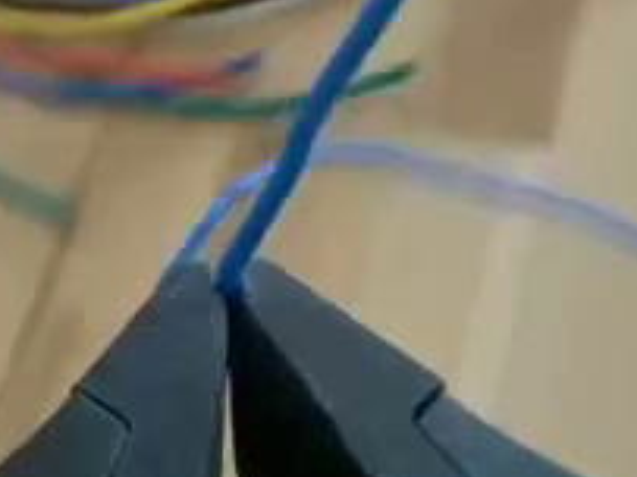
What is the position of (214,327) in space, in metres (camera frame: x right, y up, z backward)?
(-0.009, -0.007, -0.086)

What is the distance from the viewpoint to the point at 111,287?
0.289 m

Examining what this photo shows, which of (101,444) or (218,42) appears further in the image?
(218,42)

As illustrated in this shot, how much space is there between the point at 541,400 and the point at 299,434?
0.617ft

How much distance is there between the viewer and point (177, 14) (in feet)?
1.041

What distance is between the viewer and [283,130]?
0.299m

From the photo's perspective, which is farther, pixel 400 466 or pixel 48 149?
pixel 48 149

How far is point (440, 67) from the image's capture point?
29.8 cm

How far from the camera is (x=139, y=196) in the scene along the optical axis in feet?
0.982

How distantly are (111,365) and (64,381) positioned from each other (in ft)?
0.696

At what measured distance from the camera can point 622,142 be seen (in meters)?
0.279

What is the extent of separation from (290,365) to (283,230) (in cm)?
20.7

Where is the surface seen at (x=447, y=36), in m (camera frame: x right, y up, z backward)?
(0.036, 0.059, -0.301)

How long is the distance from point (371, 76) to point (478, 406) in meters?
0.097

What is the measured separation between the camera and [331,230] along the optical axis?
0.933ft

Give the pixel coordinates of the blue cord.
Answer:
(240,236)

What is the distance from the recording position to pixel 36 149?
31.3 cm

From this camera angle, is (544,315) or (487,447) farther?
(544,315)
